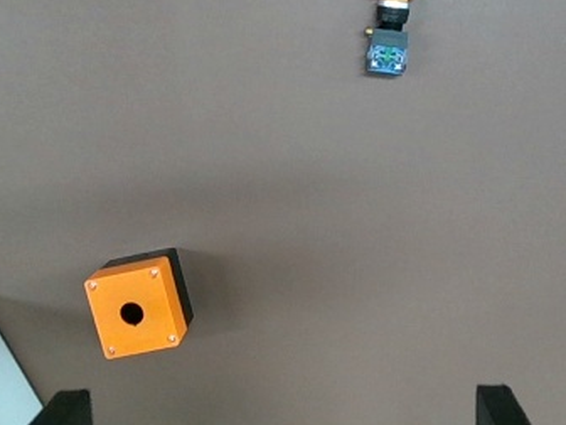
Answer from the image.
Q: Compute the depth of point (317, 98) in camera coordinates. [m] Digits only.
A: 0.613
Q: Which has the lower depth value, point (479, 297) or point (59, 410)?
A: point (59, 410)
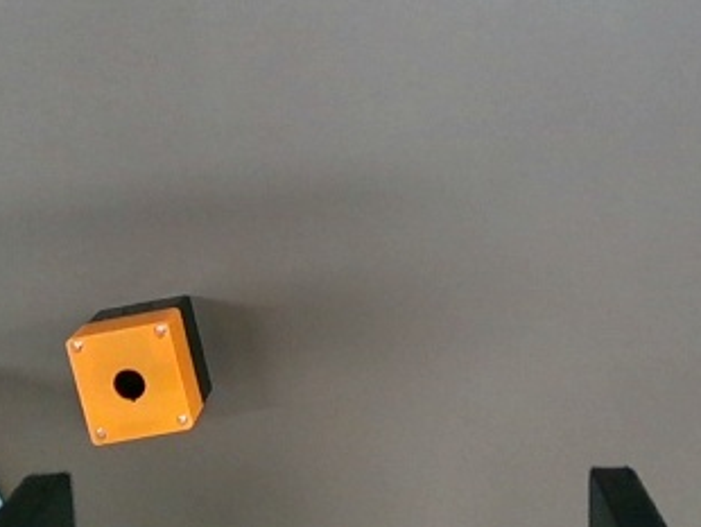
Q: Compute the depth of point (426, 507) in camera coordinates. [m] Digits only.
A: 0.689
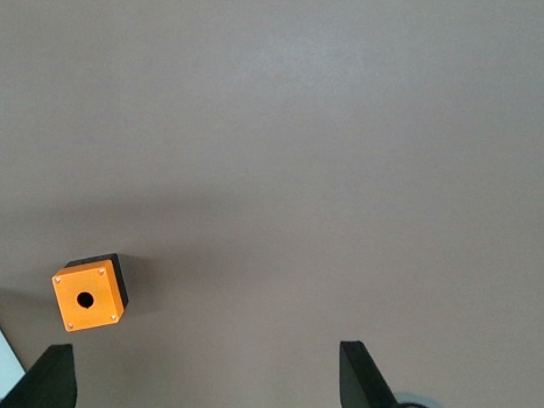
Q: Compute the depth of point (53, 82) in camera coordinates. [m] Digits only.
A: 0.575
